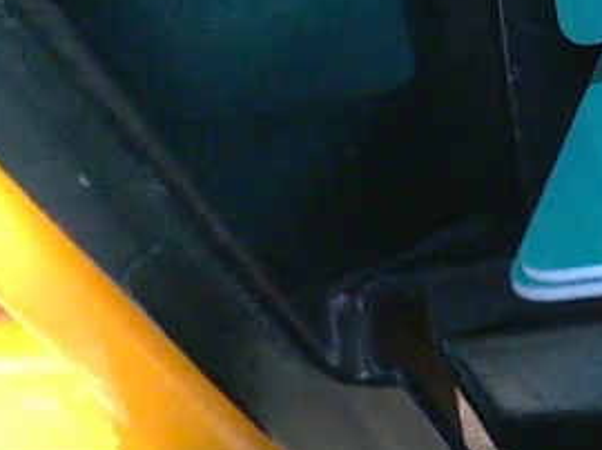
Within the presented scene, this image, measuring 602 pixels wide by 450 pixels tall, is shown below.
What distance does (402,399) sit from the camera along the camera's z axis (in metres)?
0.053

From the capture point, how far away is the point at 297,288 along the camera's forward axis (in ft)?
0.172

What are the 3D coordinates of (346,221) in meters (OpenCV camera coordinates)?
(0.003, 0.000, 0.059)

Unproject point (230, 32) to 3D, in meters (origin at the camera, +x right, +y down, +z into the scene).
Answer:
(-0.004, -0.011, 0.053)

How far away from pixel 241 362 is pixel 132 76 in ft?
0.060

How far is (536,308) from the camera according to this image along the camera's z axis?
50 millimetres

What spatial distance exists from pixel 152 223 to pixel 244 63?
1.2cm

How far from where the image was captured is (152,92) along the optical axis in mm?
46

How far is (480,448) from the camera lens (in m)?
0.059

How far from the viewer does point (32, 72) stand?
1.67 inches

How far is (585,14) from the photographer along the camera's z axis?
88 millimetres

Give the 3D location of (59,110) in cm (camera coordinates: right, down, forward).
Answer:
(-1.2, -0.6, 4.4)

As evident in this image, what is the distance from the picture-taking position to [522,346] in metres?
0.051

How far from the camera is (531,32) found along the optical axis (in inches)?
3.70

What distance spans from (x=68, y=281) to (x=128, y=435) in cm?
2.3
